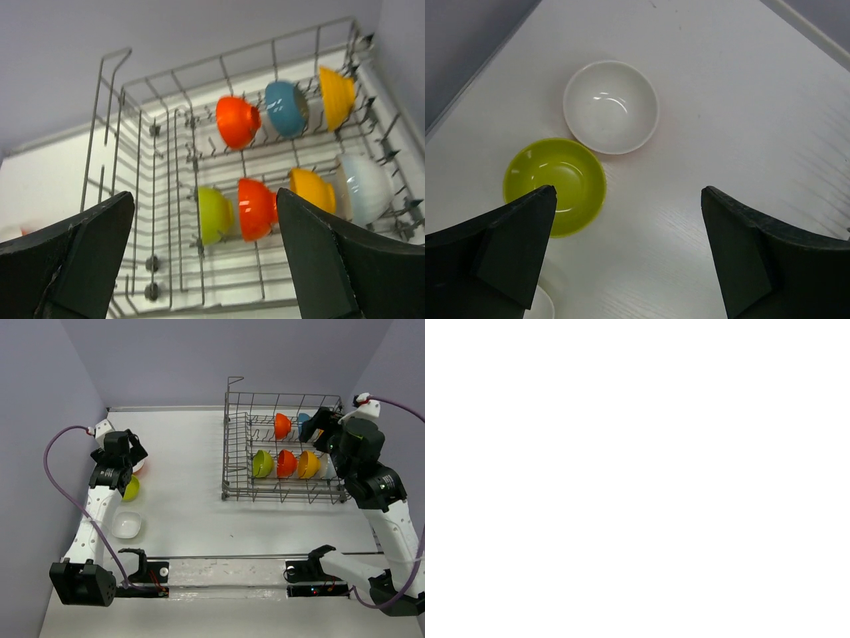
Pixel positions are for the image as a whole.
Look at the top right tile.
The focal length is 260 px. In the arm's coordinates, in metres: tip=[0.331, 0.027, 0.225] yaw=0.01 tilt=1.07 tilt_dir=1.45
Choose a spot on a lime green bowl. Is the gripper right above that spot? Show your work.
Lime green bowl: pixel (576, 189)
Where the gripper would land: (603, 199)
Offset right in the image ≈ -0.031 m
Offset up in the image ≈ 0.013 m
Image right, in the arm's axes = (cos(yaw), sin(yaw)) = (cos(0.01), sin(0.01)) = (1.000, 0.010)
Image up, in the arm's axes = (-sin(yaw), cos(yaw)) = (-0.010, 1.000)
Move = offset right × image right + offset up × image up = -0.031 × (1.000, 0.010) + 0.013 × (-0.010, 1.000) = (-0.031, 0.013) m
New position = tip + move = (0.331, 0.027) + (-0.031, 0.013) = (0.300, 0.040) m
Distance to move = √((-0.031)² + 0.013²) = 0.034 m
Lined up (within 0.02 m)? 0.034 ≥ 0.02, so no
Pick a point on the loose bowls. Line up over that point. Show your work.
Loose bowls: pixel (611, 108)
Where the gripper would land: (603, 199)
Offset right in the image ≈ 0.013 m
Offset up in the image ≈ 0.129 m
Image right, in the arm's axes = (cos(yaw), sin(yaw)) = (cos(0.01), sin(0.01)) = (1.000, 0.010)
Image up, in the arm's axes = (-sin(yaw), cos(yaw)) = (-0.010, 1.000)
Move = offset right × image right + offset up × image up = 0.013 × (1.000, 0.010) + 0.129 × (-0.010, 1.000) = (0.012, 0.129) m
New position = tip + move = (0.331, 0.027) + (0.012, 0.129) = (0.343, 0.156) m
Distance to move = √(0.012² + 0.129²) = 0.130 m
Lined up before the move (within 0.02 m)? 0.130 ≥ 0.02, so no
